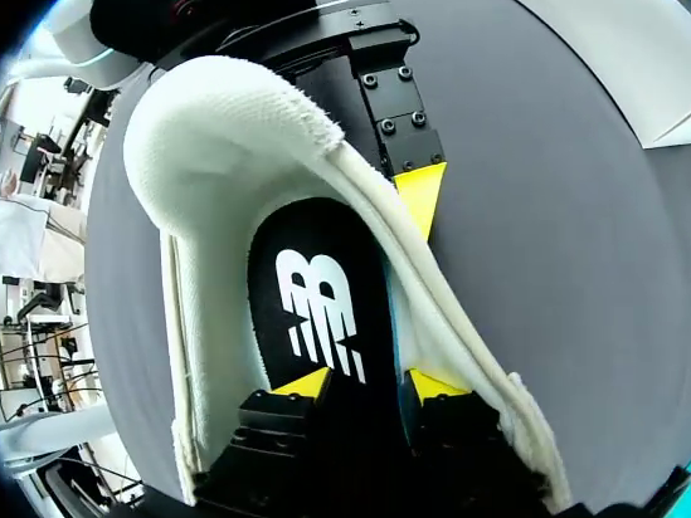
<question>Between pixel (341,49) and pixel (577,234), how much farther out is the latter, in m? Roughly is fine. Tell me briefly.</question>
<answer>by 0.03 m</answer>
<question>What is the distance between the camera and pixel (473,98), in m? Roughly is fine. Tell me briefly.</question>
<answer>About 0.13 m from the camera.</answer>
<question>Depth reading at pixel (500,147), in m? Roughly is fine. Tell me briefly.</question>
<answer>0.13 m from the camera.</answer>
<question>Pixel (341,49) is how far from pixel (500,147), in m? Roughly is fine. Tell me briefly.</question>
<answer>Roughly 0.10 m in a straight line.</answer>
